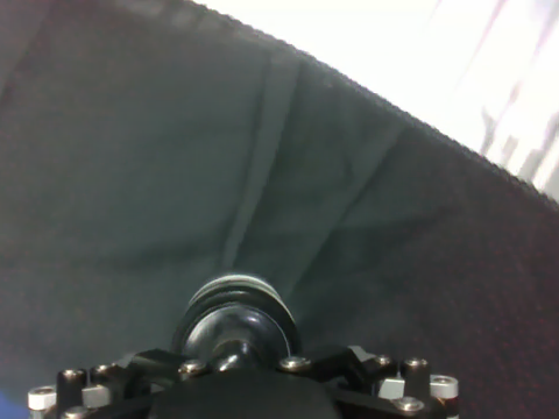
What's the depth to pixel <129, 210>? In metres, please. Roughly is fine. Return JSON.
Answer: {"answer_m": 0.35}
Need depth of pixel <76, 23> from the camera. In metres, please. Roughly is fine. Return JSON.
Answer: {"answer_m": 0.35}
What's the camera's distance to pixel <516, 148>? In metres, please. Roughly is fine. Return JSON.
Answer: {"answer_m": 0.38}
From where this photo was taken, how far away is pixel <355, 127>? In metres, please. Roughly is fine. Return JSON.
Answer: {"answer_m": 0.37}
Distance of pixel <340, 69> from the lens? In metres, please. Roughly is fine. Return JSON.
Answer: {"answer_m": 0.37}
Is pixel <327, 244> less than 0.2 m away from where the picture was taken? Return JSON.
Answer: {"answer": false}
Calculate the distance from pixel <327, 244> to pixel <340, 69>. In metres, please. Roughly is fine. Return JSON.
Answer: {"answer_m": 0.12}
